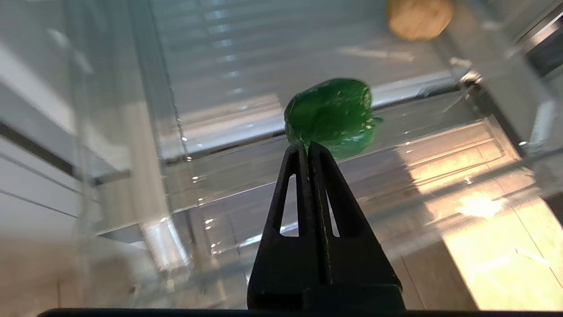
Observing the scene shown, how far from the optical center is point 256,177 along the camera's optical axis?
13.34 inches

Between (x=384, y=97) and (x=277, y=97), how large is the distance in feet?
0.466

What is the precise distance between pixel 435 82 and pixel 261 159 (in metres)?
0.246

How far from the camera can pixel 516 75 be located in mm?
311

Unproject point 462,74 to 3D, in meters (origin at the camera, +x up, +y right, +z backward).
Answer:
(0.105, 0.230, -0.361)

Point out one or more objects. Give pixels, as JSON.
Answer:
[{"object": "green pepper", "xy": [331, 116]}]

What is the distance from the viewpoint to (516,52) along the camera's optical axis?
31.0cm

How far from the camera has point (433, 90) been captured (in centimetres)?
38.0

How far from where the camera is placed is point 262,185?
1.104ft

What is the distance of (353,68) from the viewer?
13.83 inches

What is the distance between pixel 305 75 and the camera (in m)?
0.341

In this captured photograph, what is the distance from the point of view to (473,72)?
35.1 cm

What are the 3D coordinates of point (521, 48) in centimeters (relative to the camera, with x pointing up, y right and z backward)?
(11.8, 26.0, -30.7)
